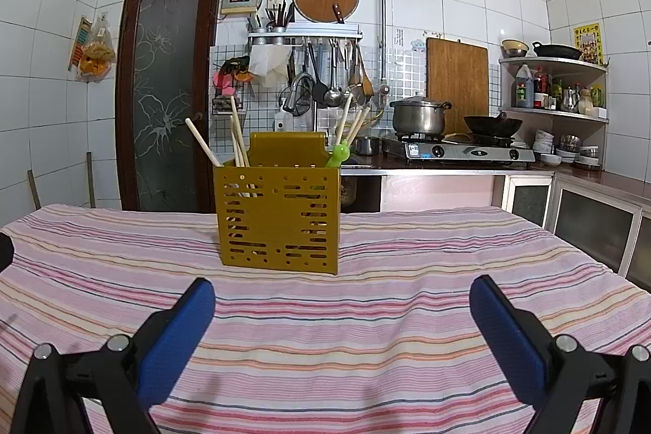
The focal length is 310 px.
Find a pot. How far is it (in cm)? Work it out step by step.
Location: (418, 115)
Opposite edges: (393, 115), (444, 115)
Size in the image = 444 − 393 = 51 px
True size ≈ 23.0 cm
Depth = focal length × true size ÷ size in the image = 310 × 23.0 ÷ 51 = 139.8 cm
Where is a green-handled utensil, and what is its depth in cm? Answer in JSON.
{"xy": [338, 154], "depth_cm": 34.2}
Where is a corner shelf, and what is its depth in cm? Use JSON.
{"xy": [554, 108], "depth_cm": 148.9}
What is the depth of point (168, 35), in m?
1.44
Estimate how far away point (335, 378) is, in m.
0.20
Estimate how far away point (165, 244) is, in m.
0.41
